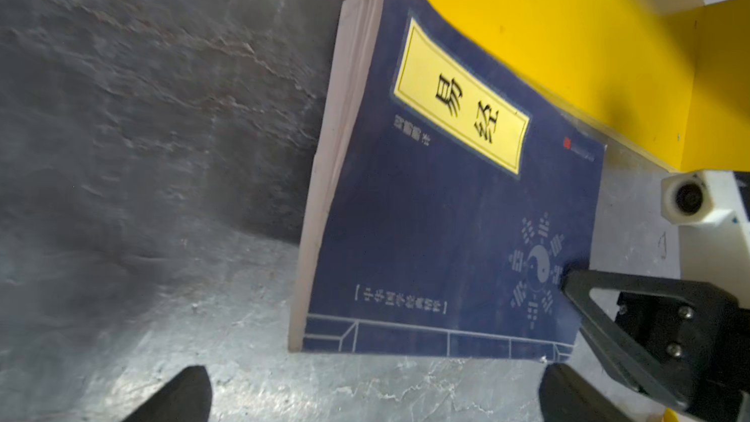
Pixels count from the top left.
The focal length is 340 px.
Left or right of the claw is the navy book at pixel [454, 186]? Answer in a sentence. The lateral correction needed for the navy book at pixel [454, 186] is to the right.
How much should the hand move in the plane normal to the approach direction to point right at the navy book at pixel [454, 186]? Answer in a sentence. Move the gripper 4.0 centimetres to the right and 2.3 centimetres up.
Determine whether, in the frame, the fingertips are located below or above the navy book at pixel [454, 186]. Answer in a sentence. The fingertips appear below the navy book at pixel [454, 186] in the frame.
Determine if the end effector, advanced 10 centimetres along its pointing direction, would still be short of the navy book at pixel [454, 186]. No
